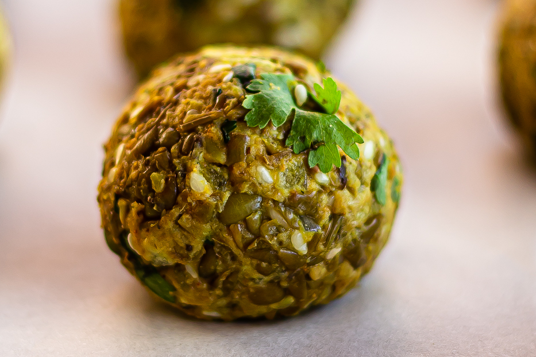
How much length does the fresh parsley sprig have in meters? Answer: 0.019 m
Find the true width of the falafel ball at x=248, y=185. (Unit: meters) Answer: 0.042 m
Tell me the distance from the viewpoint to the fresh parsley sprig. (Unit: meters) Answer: 0.320 m
